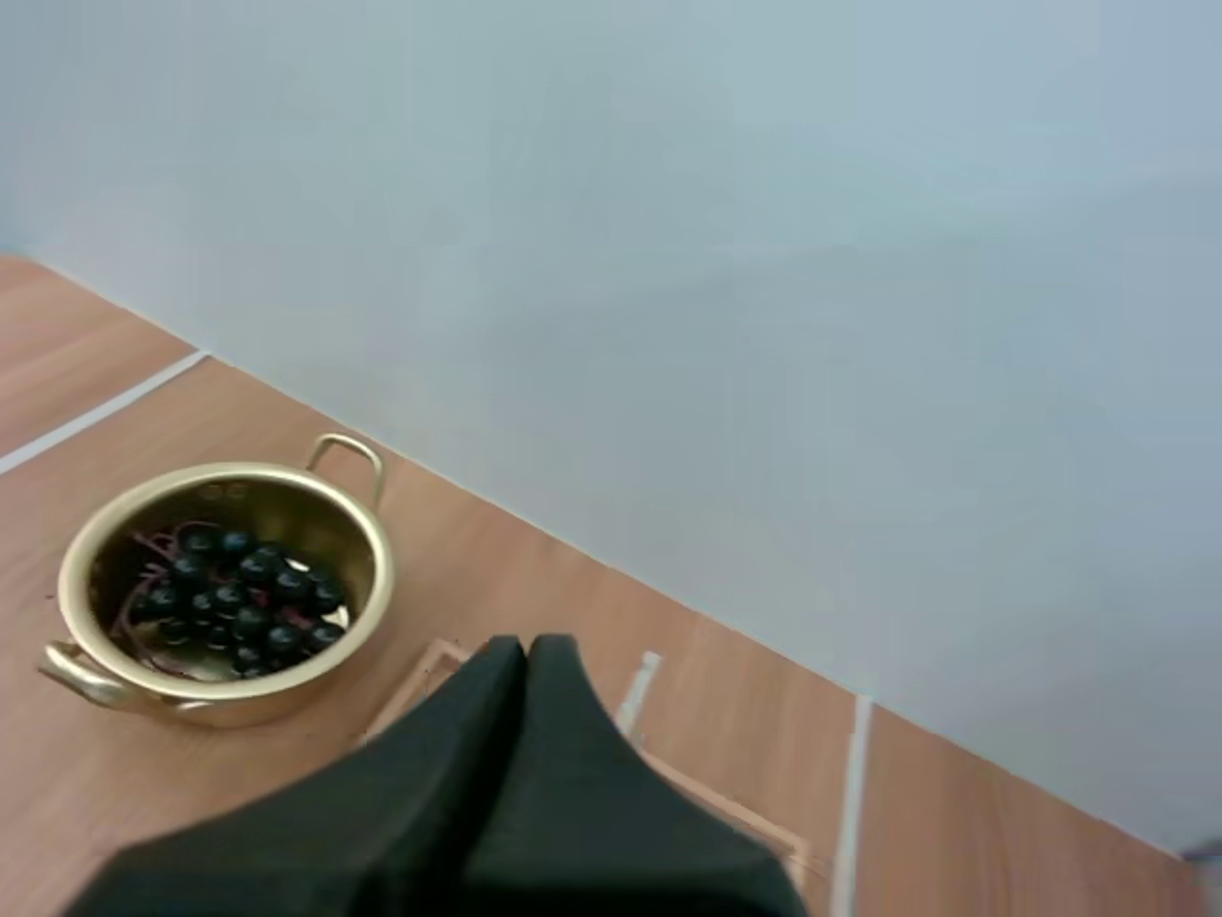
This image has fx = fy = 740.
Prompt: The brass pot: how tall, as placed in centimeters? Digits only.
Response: 9.2

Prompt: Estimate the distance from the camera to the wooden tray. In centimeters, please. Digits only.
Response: 46.7

